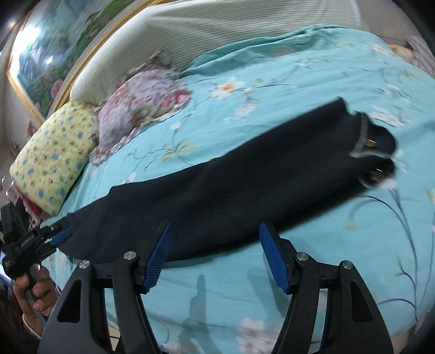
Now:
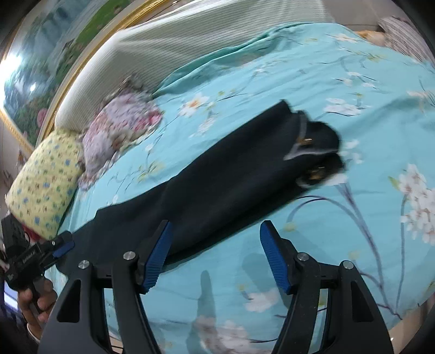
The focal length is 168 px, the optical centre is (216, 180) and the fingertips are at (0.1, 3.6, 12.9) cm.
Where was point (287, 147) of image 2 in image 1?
[349, 146]
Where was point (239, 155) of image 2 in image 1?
[297, 144]
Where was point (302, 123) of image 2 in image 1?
[363, 124]
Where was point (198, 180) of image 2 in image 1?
[248, 165]
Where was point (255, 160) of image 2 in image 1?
[316, 152]
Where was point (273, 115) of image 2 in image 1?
[332, 111]
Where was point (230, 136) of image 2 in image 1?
[285, 125]
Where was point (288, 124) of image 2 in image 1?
[347, 122]
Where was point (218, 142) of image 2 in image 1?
[273, 129]
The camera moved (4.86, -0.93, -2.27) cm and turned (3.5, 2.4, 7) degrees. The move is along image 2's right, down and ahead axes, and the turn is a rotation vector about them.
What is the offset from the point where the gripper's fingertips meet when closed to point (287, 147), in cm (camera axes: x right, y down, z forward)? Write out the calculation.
Match in image 1: (349, 146)
Lens distortion: too large to triangulate
Depth by eye ~ 14.7 cm
Right of the camera ~ 6.8 cm
Down from the camera ~ -3.1 cm
Offset = (right, down, depth) - fingertips = (6.8, -3.1, 14.7) - (0.1, 3.6, 12.9) = (6.7, -6.7, 1.8) cm
Is that point where the fingertips would close? no
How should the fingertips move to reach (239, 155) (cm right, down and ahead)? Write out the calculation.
Match in image 1: (297, 144)
Lens distortion: too large to triangulate
Depth by eye ~ 19.0 cm
Right of the camera = (x - centre x) * depth / focal length = (239 - 216) * 19.0 / 168 = 2.6 cm
Down from the camera = (y - centre y) * depth / focal length = (155 - 180) * 19.0 / 168 = -2.8 cm
Offset = (right, down, depth) - fingertips = (2.6, -2.8, 19.0) - (0.1, 3.6, 12.9) = (2.5, -6.4, 6.1) cm
Is that point where the fingertips would close? no
